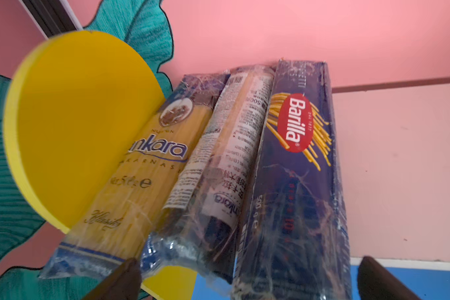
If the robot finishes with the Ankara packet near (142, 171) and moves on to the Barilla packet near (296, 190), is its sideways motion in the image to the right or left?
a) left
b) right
b) right

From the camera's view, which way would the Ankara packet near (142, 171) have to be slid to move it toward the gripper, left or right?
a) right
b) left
a) right

